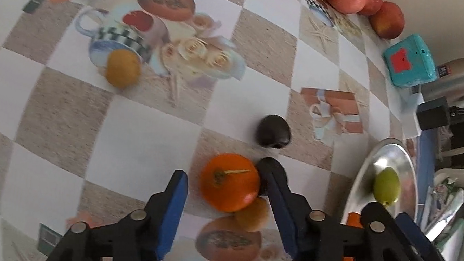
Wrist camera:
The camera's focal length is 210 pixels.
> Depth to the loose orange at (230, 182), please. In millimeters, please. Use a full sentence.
The distance between the lens and the loose orange at (230, 182) is 114 mm.
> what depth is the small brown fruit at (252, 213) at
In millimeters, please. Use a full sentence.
Seen from the camera, the small brown fruit at (252, 213) lies at a depth of 125 mm.
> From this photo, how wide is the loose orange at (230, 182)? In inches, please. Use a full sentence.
The physical width of the loose orange at (230, 182) comes out to 1.4 in.
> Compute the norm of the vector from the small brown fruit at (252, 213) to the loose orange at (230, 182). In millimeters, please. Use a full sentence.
The segment joining the small brown fruit at (252, 213) and the loose orange at (230, 182) has a length of 32 mm.
